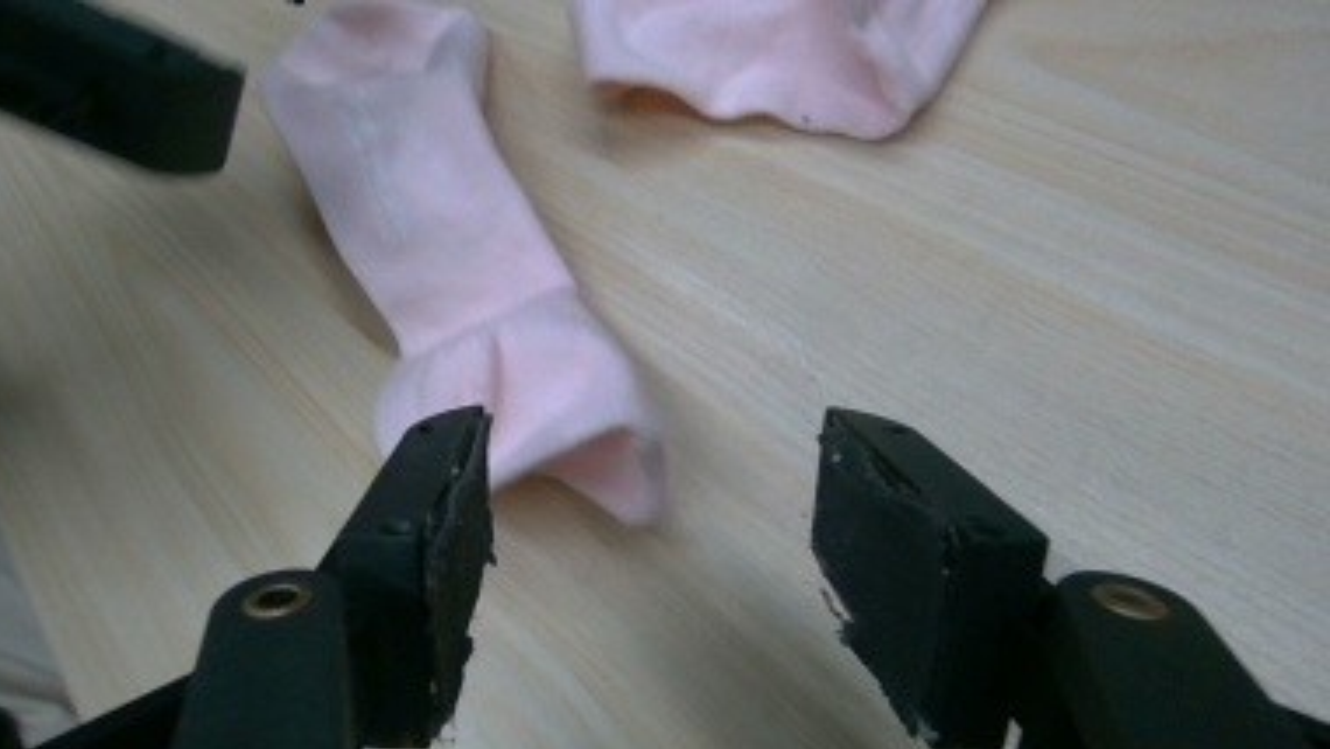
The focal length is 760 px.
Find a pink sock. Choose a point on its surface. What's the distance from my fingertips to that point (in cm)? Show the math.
Where the fingertips would meet: pixel (647, 463), depth ≈ 11.2 cm
Pink sock: pixel (831, 64), depth ≈ 17.5 cm
Forward = object depth − fingertip depth = 17.5 − 11.2 = 6.3 cm
Right of the fingertips ≈ 4.8 cm
Down from the fingertips ≈ -8.8 cm
Distance = √(forward² + right² + down²) = √(6.3² + 4.8² + (-8.8)²) = 11.8 cm
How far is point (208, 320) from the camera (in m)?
0.20
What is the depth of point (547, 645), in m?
0.14
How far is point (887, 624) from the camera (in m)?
0.08
